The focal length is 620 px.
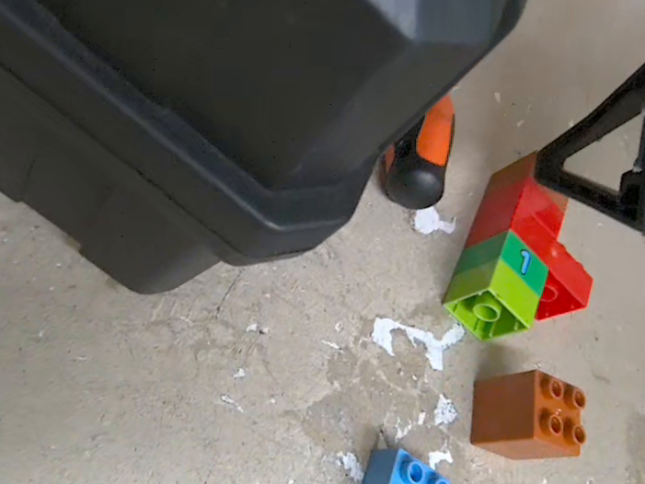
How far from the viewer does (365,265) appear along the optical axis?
310 mm

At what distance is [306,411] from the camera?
26.6 cm

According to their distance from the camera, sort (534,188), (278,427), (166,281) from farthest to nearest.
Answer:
(534,188), (278,427), (166,281)

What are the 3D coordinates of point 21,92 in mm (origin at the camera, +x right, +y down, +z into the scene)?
(-69, -31, 139)

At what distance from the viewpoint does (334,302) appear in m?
0.29

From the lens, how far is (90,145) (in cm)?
14.4

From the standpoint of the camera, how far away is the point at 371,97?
0.397 ft

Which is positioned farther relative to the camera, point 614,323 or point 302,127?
point 614,323

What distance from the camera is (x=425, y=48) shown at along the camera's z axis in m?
0.11

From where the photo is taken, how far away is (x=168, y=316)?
244 millimetres

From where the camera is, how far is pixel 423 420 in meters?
0.30

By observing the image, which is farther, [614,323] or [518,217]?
[614,323]

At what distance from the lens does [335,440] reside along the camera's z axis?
0.27 m

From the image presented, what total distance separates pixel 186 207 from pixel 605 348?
0.33 m

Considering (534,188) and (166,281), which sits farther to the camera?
(534,188)

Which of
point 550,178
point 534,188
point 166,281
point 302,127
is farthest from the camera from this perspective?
point 534,188

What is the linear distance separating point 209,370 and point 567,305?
207mm

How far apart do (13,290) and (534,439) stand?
0.23 m

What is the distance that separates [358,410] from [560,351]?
0.15 m

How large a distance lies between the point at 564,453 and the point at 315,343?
0.424 ft

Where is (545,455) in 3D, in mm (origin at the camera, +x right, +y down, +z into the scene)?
(108, 100, 307)

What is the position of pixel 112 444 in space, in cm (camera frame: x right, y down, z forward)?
(-7.7, 7.0, 21.5)
